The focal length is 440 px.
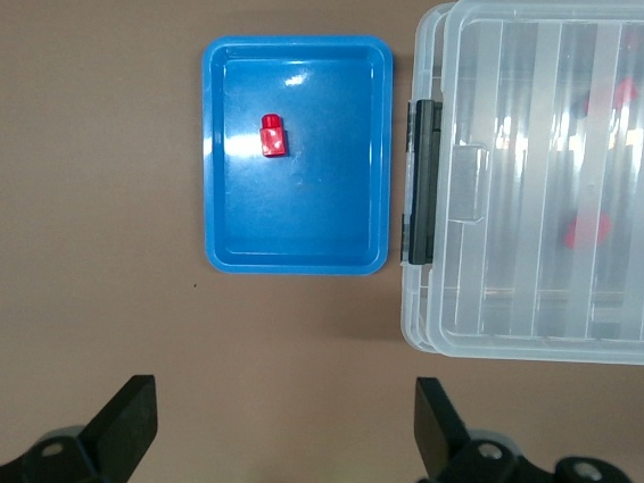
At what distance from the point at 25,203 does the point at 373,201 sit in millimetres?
528

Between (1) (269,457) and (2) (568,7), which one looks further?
(1) (269,457)

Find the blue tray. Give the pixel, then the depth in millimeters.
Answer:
(213,164), 628 millimeters

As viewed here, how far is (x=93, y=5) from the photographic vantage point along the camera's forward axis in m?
0.618

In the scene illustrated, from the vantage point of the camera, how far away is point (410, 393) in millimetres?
697

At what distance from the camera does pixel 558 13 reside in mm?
388

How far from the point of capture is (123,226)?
2.174 ft

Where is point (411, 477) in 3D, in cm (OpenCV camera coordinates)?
(14.4, 38.3, 71.6)

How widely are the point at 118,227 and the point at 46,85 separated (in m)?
0.232

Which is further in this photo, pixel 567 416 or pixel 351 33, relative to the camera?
pixel 567 416

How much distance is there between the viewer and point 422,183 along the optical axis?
18.97 inches

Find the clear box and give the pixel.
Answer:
(537, 335)

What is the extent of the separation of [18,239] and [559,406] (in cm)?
88.2

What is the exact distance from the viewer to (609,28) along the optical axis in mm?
398

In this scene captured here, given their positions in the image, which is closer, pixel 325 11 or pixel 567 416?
pixel 325 11

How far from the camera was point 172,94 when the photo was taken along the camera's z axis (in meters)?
0.635

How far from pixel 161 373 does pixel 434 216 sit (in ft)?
1.616

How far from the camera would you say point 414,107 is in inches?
18.80

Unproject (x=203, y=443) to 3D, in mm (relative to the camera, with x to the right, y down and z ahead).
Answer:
(-193, 328, 711)
